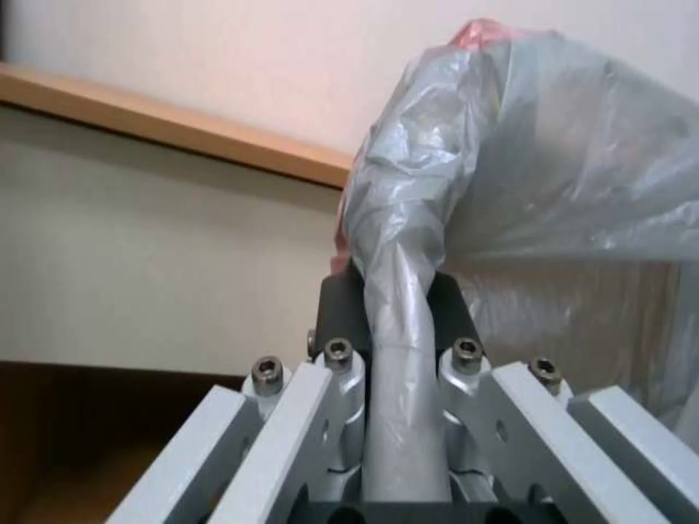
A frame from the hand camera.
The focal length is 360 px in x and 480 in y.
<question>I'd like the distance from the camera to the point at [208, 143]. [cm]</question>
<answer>The camera is 26.1 centimeters from the point at [208, 143].</answer>
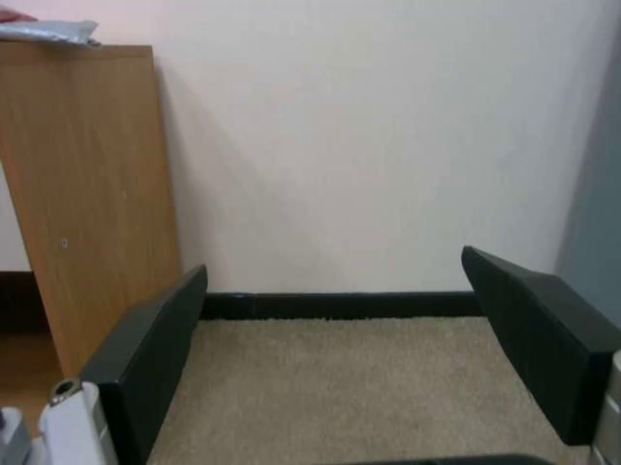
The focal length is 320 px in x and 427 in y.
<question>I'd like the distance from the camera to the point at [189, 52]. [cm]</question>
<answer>The camera is 57.9 centimeters from the point at [189, 52].</answer>
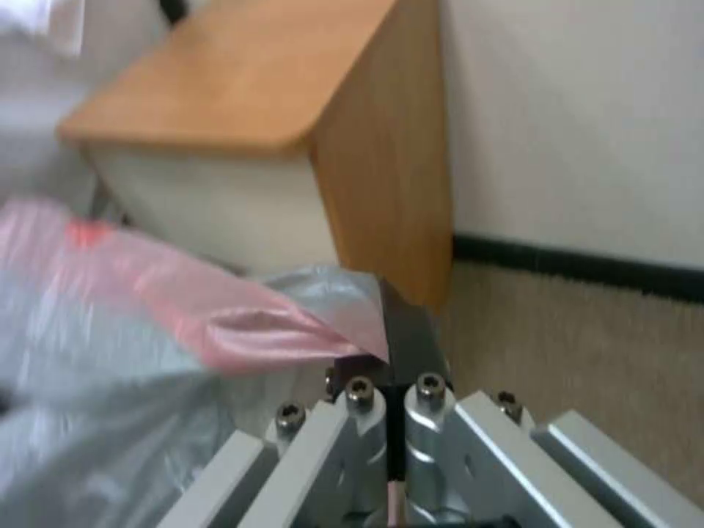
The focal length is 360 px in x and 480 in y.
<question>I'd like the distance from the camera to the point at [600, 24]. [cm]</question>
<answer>The camera is 44.7 centimeters from the point at [600, 24].</answer>
